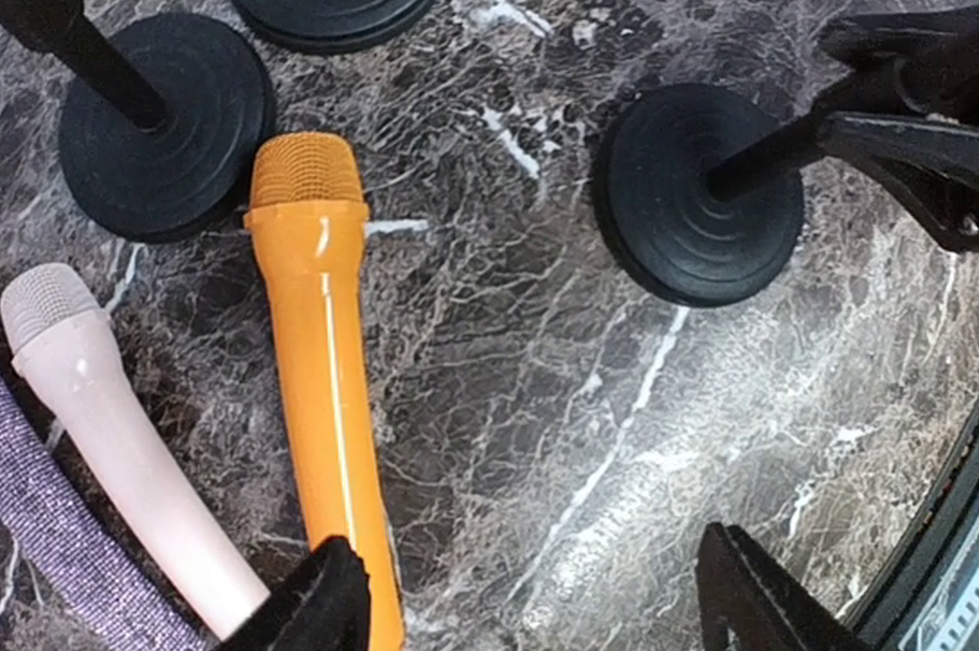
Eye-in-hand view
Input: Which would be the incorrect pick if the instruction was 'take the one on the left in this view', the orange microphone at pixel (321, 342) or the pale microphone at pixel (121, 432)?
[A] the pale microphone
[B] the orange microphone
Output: B
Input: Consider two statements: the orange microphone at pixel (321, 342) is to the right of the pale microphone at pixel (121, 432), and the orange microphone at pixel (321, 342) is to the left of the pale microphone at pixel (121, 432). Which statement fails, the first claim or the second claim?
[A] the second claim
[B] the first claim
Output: A
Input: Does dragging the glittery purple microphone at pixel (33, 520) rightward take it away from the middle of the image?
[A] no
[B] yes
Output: A
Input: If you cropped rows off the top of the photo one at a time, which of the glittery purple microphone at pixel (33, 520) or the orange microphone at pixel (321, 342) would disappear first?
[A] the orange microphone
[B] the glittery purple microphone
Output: A
